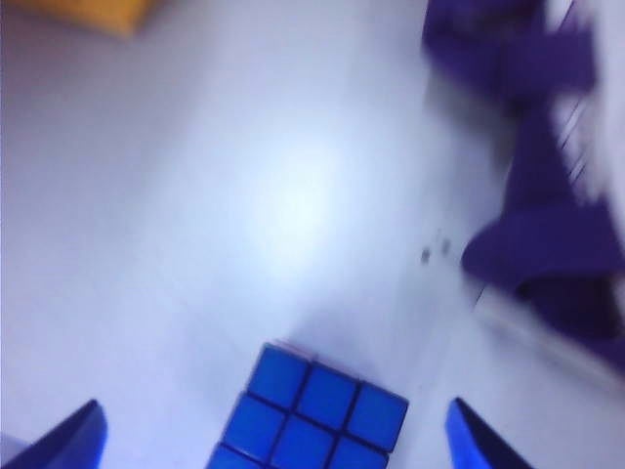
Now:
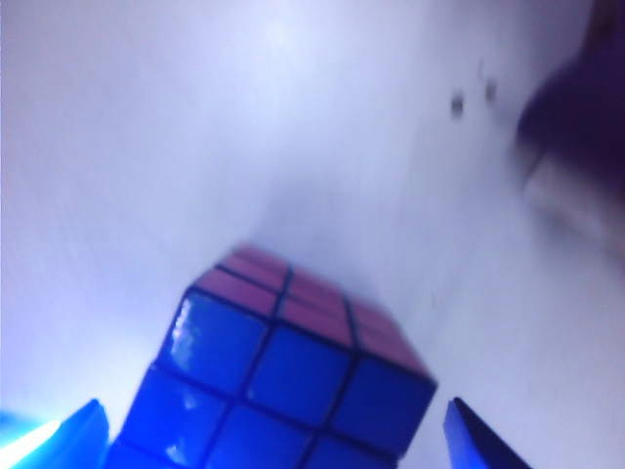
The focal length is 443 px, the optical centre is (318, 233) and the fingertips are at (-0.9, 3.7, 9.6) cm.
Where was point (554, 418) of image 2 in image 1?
out of view
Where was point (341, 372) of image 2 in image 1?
[350, 395]
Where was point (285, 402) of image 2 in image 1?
[319, 413]
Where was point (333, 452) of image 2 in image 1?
[349, 448]
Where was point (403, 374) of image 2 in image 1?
[388, 397]
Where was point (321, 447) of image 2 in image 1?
[342, 444]
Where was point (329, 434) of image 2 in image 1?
[346, 435]
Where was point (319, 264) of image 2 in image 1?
[338, 353]
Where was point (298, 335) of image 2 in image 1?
[326, 371]
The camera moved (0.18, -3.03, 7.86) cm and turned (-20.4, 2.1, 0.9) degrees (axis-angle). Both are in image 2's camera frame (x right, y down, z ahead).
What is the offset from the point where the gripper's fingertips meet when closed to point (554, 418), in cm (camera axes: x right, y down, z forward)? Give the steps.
Same point in image 1: out of view, so can't triangulate
Depth ~ 15.3 cm
Right of the camera = (x - centre x) * depth / focal length = (554 - 318) * 15.3 / 443 = 8.2 cm
Down from the camera = (y - centre y) * depth / focal length = (418 - 233) * 15.3 / 443 = 6.4 cm
Offset = (right, down, depth) - fingertips = (8.2, 6.4, 15.3) - (-0.9, 3.7, 9.6) = (9.1, 2.7, 5.7) cm
If I closed now, would that point be between the fingertips? no
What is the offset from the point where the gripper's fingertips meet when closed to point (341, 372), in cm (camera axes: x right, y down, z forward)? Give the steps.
Same point in image 1: (350, 395)
Lens distortion: small
With the camera's turn undone = (350, 395) rotated by (20.4, -2.1, -0.9) degrees = (333, 230)
Shift in y = 230 - 372 = -142 px
Pixels from centre = 230 - 233 = -3 px
Depth = (focal length * move down - pixels from centre * move ahead) / shift = (443 * (-3.03) - (-3) * 7.86) / (-142) = (-1342.29 - (-23.58)) / (-142) = -1318.71 / (-142) = 9.3 cm
Right of the camera = (x - centre x) * depth / focal length = (341 - 318) * 9.3 / 443 = 0.5 cm
Down from the camera = (y - centre y) * depth / focal length = (372 - 233) * 9.3 / 443 = 2.9 cm
Offset = (right, down, depth) - fingertips = (0.5, 2.9, 9.3) - (-0.9, 3.7, 9.6) = (1.4, -0.8, -0.3) cm
If I closed now, would that point be between the fingertips? yes
